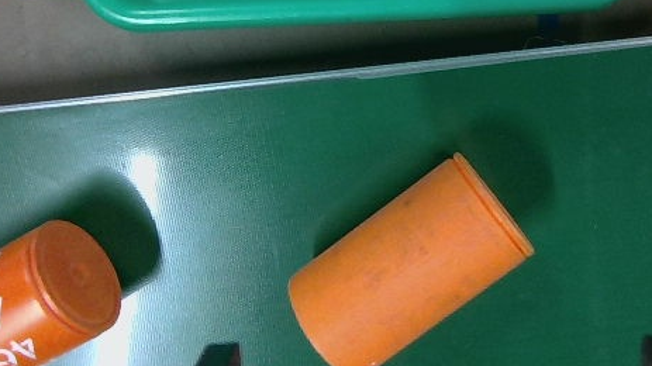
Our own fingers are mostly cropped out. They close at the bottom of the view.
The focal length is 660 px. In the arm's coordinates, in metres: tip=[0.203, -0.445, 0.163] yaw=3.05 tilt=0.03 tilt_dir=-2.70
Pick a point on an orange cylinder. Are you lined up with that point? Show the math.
Orange cylinder: pixel (444, 241)
Where the gripper would land: (417, 261)
Error right in the image ≈ 0.009 m
Error up in the image ≈ 0.008 m
Image right, in the arm's axes = (cos(yaw), sin(yaw)) = (cos(3.05), sin(3.05)) = (-0.996, 0.091)
Image up, in the arm's axes = (-sin(yaw), cos(yaw)) = (-0.091, -0.996)
Move = error right · image right + error up · image up = 0.009 · (-0.996, 0.091) + 0.008 · (-0.091, -0.996) = (-0.010, -0.007) m
New position = tip + move = (0.203, -0.445) + (-0.010, -0.007) = (0.193, -0.452) m
Length of the move = √((-0.010)² + (-0.007)²) = 0.012 m
Lined up (within 0.02 m)? 0.012 < 0.02, so yes
